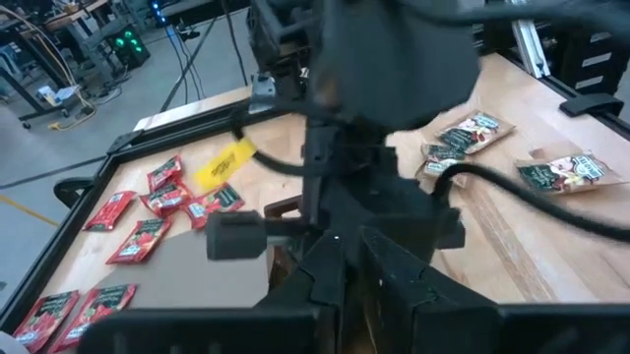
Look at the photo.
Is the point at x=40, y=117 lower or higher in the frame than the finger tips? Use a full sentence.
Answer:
The point at x=40, y=117 is higher in the frame.
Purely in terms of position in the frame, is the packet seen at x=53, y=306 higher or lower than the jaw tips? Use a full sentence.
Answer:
In the frame, the packet seen at x=53, y=306 appears lower than the jaw tips.
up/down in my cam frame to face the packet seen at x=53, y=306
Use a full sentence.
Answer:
To aim directly at the packet seen at x=53, y=306, the end effector must shift, in its own camera frame, down.
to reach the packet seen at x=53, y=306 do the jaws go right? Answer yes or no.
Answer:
No
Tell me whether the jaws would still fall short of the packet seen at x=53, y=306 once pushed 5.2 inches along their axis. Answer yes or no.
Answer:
Yes
